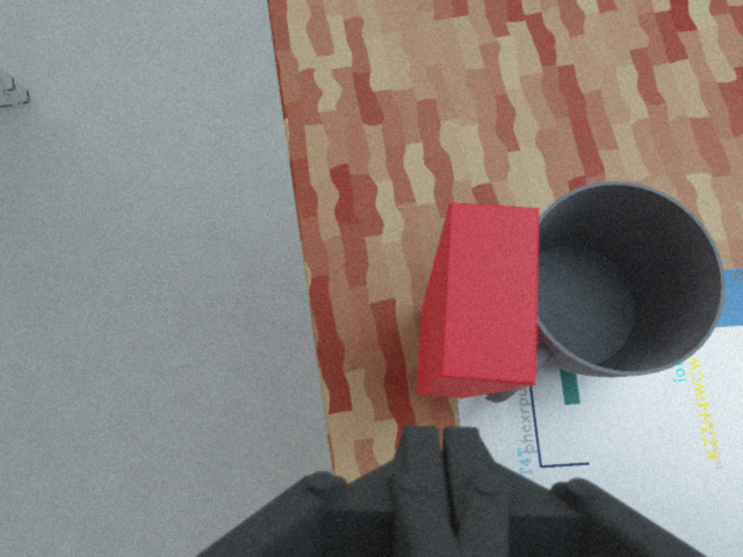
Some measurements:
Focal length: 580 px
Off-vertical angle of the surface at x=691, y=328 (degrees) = 2
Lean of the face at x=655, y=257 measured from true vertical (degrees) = 6
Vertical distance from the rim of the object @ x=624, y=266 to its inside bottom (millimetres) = 83
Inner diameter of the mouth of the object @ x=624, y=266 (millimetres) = 94
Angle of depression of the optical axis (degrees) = 77
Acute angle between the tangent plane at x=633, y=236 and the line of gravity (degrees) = 7
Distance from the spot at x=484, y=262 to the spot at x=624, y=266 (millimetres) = 222
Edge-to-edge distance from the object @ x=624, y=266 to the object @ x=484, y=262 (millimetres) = 8
